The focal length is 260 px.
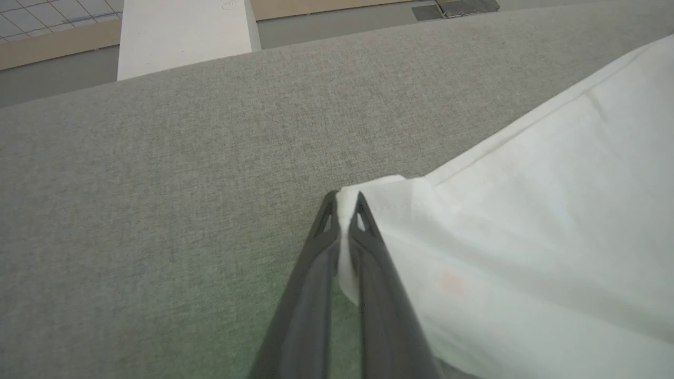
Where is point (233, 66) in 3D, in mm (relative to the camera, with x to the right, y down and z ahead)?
(-64, -71, 158)

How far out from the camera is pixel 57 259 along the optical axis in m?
0.112

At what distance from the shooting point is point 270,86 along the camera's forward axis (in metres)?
0.149

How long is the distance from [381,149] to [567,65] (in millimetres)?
138

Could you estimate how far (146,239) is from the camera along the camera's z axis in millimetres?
115

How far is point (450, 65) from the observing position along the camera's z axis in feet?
0.506

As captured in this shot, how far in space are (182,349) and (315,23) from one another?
71.3 centimetres

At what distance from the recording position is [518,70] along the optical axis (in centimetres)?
15.3

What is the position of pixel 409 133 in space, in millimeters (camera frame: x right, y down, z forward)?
(39, -25, 134)

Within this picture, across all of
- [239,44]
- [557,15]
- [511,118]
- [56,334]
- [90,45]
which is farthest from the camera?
[90,45]

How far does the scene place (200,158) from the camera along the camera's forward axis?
130 mm

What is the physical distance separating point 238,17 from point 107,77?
1.271 ft

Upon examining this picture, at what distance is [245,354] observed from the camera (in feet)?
0.328

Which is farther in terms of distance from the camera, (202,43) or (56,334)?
(202,43)

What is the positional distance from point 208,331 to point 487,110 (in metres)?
0.172

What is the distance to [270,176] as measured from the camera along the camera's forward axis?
4.96 inches

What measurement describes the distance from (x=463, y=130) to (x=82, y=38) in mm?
864

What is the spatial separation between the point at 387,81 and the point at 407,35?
0.047 m

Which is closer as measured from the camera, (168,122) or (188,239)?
(188,239)

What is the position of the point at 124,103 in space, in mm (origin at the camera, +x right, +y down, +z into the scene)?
(-124, -45, 146)

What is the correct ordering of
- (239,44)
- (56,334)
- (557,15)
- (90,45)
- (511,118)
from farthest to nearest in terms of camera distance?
(90,45) > (239,44) > (557,15) > (511,118) > (56,334)

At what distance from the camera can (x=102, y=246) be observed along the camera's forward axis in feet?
0.375

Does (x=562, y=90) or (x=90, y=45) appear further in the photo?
(x=90, y=45)
